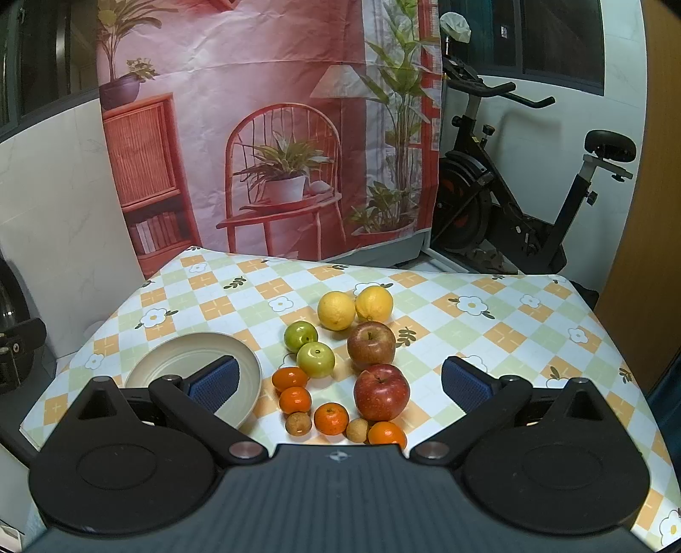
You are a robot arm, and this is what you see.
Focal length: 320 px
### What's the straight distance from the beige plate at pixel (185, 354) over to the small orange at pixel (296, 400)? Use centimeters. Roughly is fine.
~20 centimeters.

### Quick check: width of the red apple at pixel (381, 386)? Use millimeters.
~59 millimeters.

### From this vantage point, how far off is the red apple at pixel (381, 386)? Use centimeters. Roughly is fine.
~32 centimeters.

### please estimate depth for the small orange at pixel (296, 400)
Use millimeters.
~334 millimeters.

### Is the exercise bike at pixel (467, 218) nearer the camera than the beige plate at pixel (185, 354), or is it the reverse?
The beige plate.

